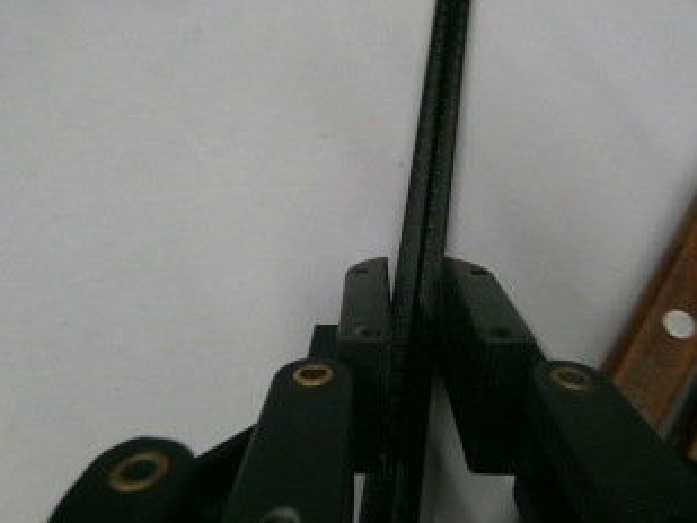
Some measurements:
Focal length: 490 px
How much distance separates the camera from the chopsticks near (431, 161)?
0.124 meters
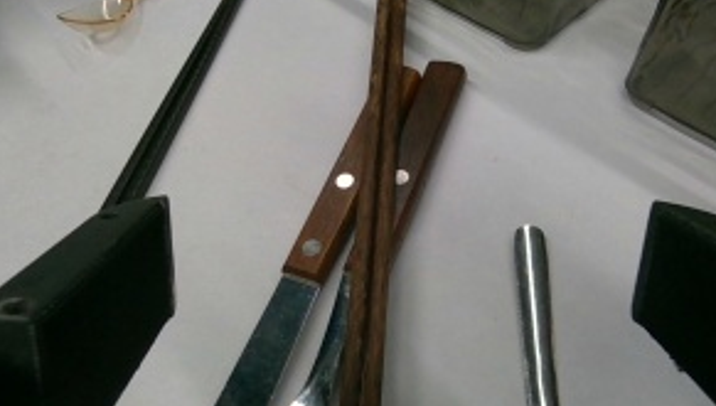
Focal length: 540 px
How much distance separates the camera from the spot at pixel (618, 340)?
0.153 meters
